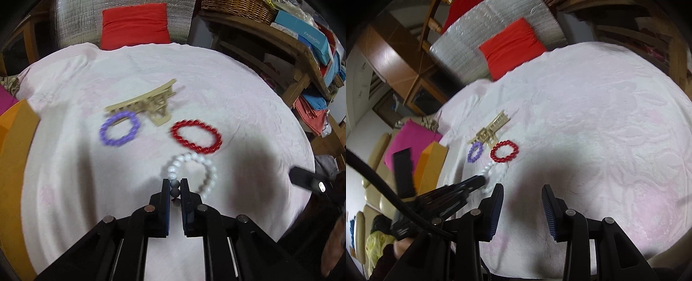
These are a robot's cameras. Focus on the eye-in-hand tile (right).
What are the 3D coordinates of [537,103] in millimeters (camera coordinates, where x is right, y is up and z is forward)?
(38, 115, 299)

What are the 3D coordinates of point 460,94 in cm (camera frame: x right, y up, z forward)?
(-39.4, 37.3, 73.0)

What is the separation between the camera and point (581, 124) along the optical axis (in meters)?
0.204

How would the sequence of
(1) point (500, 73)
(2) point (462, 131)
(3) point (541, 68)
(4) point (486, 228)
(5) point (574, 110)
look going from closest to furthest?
(4) point (486, 228)
(5) point (574, 110)
(3) point (541, 68)
(2) point (462, 131)
(1) point (500, 73)

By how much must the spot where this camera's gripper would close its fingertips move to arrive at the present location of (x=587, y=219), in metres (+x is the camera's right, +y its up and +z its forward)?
(0.043, -0.008, -0.056)

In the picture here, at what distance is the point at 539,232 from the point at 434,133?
81.3cm

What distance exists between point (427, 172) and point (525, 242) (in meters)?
0.375

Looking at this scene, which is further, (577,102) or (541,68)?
(541,68)

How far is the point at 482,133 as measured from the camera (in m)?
0.312

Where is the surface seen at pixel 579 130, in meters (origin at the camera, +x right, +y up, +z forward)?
(0.095, 0.036, 0.201)

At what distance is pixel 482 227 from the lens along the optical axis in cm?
6.6

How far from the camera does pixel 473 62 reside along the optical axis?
0.876 meters

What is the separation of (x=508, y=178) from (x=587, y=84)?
10.48 inches

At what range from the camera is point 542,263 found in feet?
0.427

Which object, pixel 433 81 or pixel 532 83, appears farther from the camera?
pixel 433 81

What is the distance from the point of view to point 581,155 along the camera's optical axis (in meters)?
0.178

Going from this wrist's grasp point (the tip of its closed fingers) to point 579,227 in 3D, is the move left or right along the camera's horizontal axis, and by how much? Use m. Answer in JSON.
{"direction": "right", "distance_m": 0.032}

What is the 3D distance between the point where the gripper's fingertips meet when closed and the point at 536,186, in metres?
0.067

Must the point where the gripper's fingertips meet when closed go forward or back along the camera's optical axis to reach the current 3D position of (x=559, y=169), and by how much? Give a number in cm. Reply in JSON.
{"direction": "forward", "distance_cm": 5.5}

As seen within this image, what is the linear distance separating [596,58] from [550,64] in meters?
0.178

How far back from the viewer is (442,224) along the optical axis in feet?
0.198

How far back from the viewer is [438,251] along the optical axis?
4.2cm

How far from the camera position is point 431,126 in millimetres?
722

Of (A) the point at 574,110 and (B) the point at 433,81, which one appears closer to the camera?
(A) the point at 574,110

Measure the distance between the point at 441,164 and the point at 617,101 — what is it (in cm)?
52.8

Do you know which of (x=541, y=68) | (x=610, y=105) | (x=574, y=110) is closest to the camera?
(x=610, y=105)

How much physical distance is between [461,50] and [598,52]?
1.005m
